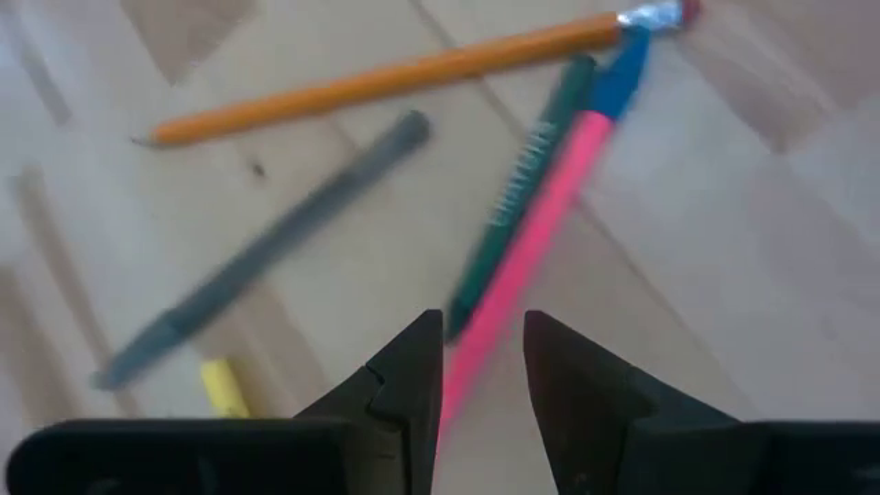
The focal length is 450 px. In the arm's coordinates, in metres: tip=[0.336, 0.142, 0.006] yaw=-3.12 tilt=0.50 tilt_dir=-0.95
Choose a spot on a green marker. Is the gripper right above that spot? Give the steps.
Green marker: pixel (567, 102)
Going straight down, the gripper lands at: (496, 320)
Gap right in the image ~ 0.019 m
Gap up in the image ~ 0.060 m
Image right, in the arm's axes = (cos(yaw), sin(yaw)) = (cos(-3.12), sin(-3.12)) = (-1.000, -0.022)
Image up, in the arm's axes = (-sin(yaw), cos(yaw)) = (0.022, -1.000)
Move = gap right * image right + gap up * image up = 0.019 * (-1.000, -0.022) + 0.060 * (0.022, -1.000) = (-0.018, -0.060) m
Goal = tip + move = (0.336, 0.142) + (-0.018, -0.060) = (0.318, 0.082) m
Distance to move = sqrt((-0.018)**2 + (-0.060)**2) = 0.063 m
Lined up (within 0.02 m)? 0.063 >= 0.02, so no
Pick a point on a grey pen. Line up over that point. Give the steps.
Grey pen: pixel (179, 323)
Going straight down, the gripper lands at: (496, 320)
Gap right in the image ~ -0.114 m
Gap up in the image ~ -0.005 m
Image right, in the arm's axes = (cos(yaw), sin(yaw)) = (cos(-3.12), sin(-3.12)) = (-1.000, -0.022)
Image up, in the arm's axes = (-sin(yaw), cos(yaw)) = (0.022, -1.000)
Move = gap right * image right + gap up * image up = -0.114 * (-1.000, -0.022) + (-0.005) * (0.022, -1.000) = (0.114, 0.008) m
Goal = tip + move = (0.336, 0.142) + (0.114, 0.008) = (0.450, 0.150) m
Distance to move = sqrt(0.114**2 + 0.008**2) = 0.114 m
Lined up already (within 0.02 m)? 0.114 >= 0.02, so no
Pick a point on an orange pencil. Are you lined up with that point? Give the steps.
Orange pencil: pixel (462, 62)
Going straight down, the gripper lands at: (496, 320)
Gap right in the image ~ -0.010 m
Gap up in the image ~ 0.076 m
Image right, in the arm's axes = (cos(yaw), sin(yaw)) = (cos(-3.12), sin(-3.12)) = (-1.000, -0.022)
Image up, in the arm's axes = (-sin(yaw), cos(yaw)) = (0.022, -1.000)
Move = gap right * image right + gap up * image up = -0.010 * (-1.000, -0.022) + 0.076 * (0.022, -1.000) = (0.012, -0.076) m
Goal = tip + move = (0.336, 0.142) + (0.012, -0.076) = (0.348, 0.066) m
Distance to move = sqrt(0.012**2 + (-0.076)**2) = 0.077 m
Lined up (within 0.02 m)? 0.077 >= 0.02, so no
